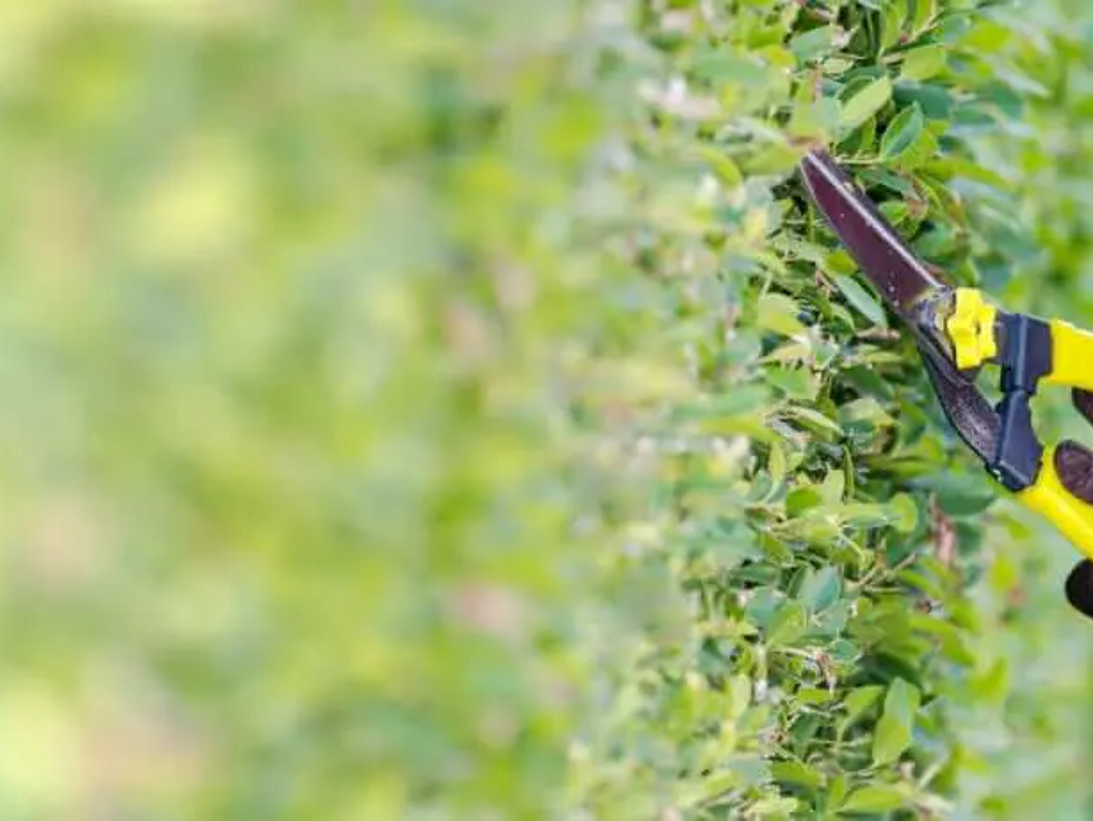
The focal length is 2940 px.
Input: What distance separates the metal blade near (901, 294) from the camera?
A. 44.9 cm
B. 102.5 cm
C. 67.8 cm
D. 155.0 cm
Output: D
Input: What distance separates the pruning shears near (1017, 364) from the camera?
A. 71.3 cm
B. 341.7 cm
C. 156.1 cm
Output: C
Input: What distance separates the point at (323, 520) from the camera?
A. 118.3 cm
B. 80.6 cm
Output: A
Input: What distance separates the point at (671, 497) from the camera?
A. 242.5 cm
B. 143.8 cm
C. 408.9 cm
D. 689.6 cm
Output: B
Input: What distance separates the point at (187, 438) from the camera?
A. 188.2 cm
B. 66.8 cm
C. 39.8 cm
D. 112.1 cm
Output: D
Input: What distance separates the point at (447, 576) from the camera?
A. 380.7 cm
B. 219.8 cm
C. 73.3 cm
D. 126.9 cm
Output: D
